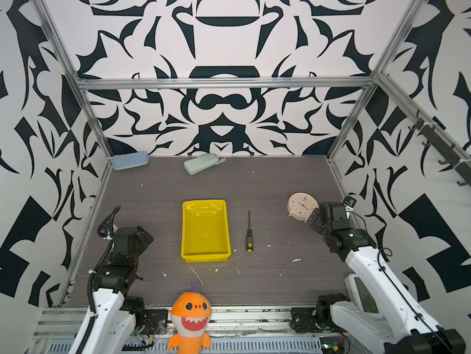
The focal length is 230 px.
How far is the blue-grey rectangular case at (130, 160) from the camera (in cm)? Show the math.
Endpoints: (112, 163), (148, 157)
Real size: about 18.1 cm
Apparent size = sqrt((148 - 112)^2 + (163 - 157)^2) = 36 px
Distance = focal length * real size / apparent size = 230 * 18.1 / 36 = 115.6 cm
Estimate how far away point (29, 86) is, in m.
0.731
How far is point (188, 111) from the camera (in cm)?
108.3
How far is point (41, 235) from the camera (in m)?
0.765
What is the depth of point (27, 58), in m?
0.721
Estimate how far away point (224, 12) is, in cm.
78.3
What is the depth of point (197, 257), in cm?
83.1
